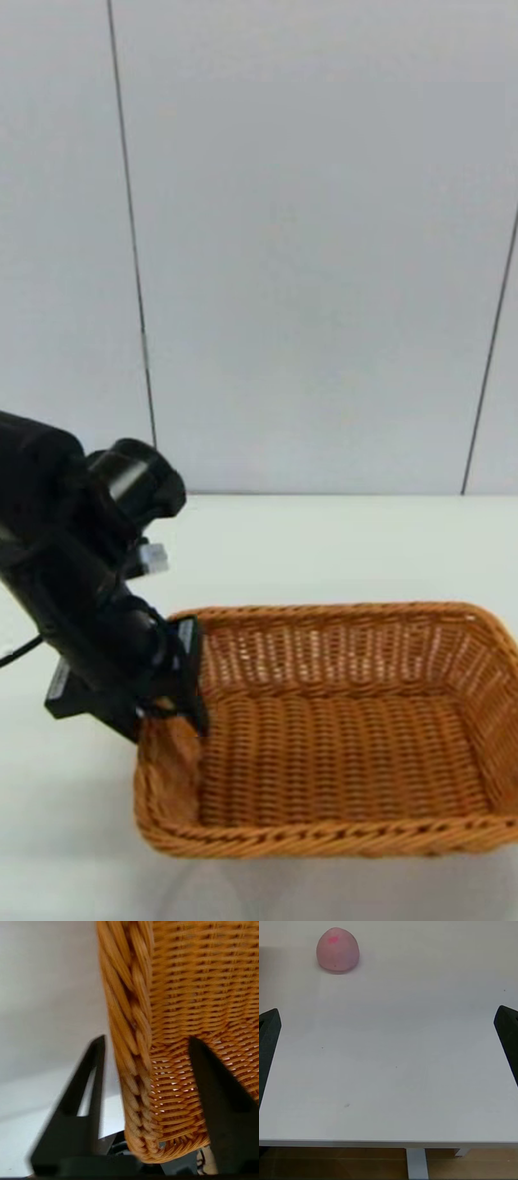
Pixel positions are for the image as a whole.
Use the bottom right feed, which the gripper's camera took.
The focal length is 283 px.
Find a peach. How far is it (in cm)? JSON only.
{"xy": [338, 950], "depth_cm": 38.2}
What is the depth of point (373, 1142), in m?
0.250
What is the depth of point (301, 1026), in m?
0.340
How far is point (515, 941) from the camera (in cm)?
45.1
